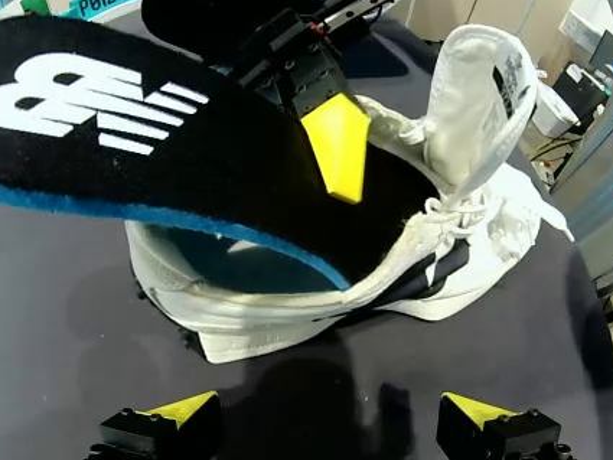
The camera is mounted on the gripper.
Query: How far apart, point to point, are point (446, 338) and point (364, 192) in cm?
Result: 13.6
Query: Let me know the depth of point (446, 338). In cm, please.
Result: 19.0
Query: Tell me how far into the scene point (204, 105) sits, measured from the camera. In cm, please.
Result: 7.8
